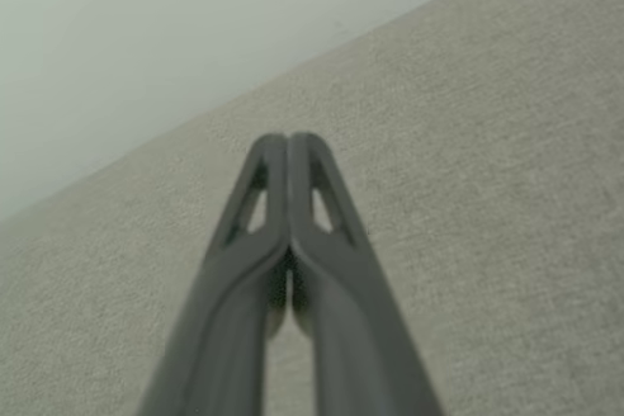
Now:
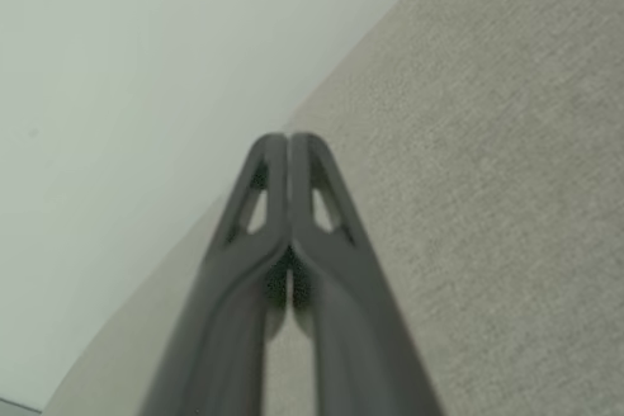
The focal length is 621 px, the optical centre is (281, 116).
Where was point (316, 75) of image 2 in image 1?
[245, 79]
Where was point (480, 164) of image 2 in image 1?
[410, 215]
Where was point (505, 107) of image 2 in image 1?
[448, 171]
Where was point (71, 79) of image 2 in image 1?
out of view
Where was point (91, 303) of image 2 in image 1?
out of view
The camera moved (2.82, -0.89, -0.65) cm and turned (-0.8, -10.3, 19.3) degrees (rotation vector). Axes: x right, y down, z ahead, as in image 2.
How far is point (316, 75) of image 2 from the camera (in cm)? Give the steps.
Match in image 1: (245, 79)
Lens distortion: small
With the camera's turn undone = (245, 79) rotated by (0.8, 10.3, -19.3) degrees = (343, 66)
Parallax in x = 343 − 316 = 27 px
Pixels from centre = 343 − 281 = 62 px
Depth = (focal length × move right − pixels from centre × move ahead) ÷ parallax = (621 × 2.82 − 62 × (-0.65)) ÷ 27 = (1751.22 − (-40.3)) ÷ 27 = 1791.52 ÷ 27 = 66.4 cm
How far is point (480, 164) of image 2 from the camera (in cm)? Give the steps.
Match in image 1: (410, 215)
Lens distortion: small
With the camera's turn undone = (410, 215) rotated by (0.8, 10.3, -19.3) degrees = (556, 142)
Parallax in x = 556 − 480 = 76 px
Pixels from centre = 556 − 281 = 275 px
Depth = (focal length × move right − pixels from centre × move ahead) ÷ parallax = (621 × 2.82 − 275 × (-0.65)) ÷ 76 = (1751.22 − (-178.75)) ÷ 76 = 1929.97 ÷ 76 = 25.4 cm
